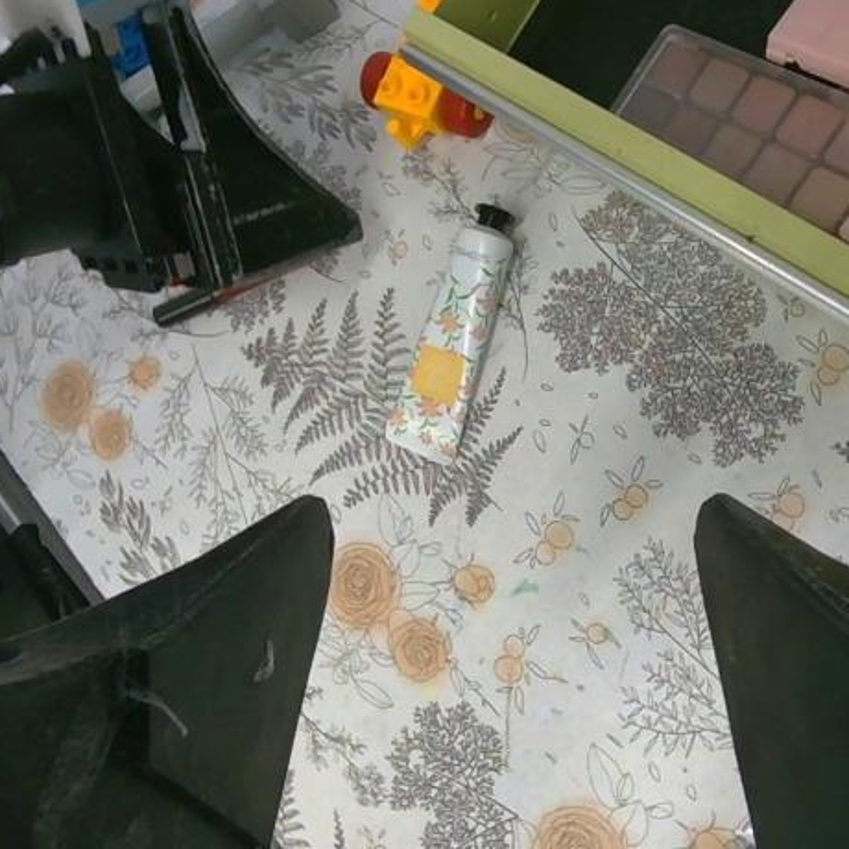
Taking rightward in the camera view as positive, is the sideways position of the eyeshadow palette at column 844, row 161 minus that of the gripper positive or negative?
positive

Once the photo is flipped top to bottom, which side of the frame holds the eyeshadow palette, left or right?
right

